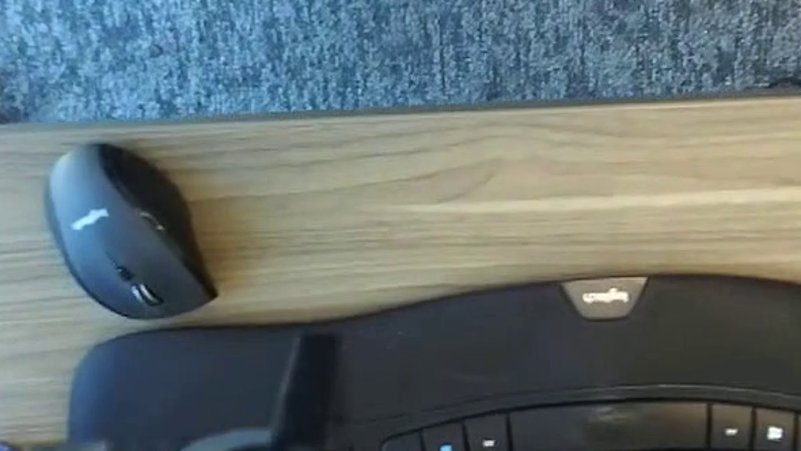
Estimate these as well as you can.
For it to be horizontally centred in the picture, the keyboard at (619, 423) would have to travel to the left.
The mouse is placed, relative to the keyboard at (619, 423), to the left in this shot.
Vertical direction in the photo, the keyboard at (619, 423) to the mouse: up.
